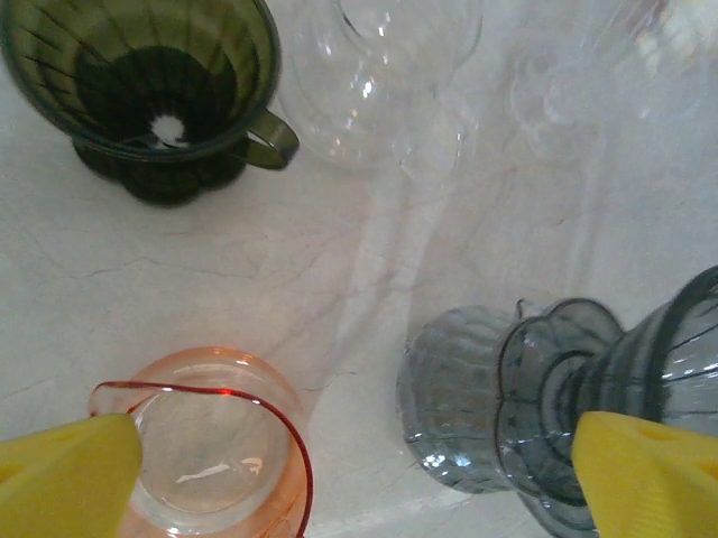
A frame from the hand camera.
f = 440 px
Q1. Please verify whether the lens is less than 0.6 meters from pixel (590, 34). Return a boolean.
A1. true

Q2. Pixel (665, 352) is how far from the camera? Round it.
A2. ~12 centimeters

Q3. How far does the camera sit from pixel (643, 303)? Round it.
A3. ~35 centimeters

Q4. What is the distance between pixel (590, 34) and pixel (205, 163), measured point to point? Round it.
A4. ~35 centimeters

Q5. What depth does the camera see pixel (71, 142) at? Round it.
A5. ~24 centimeters

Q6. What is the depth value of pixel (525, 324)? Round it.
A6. ~19 centimeters

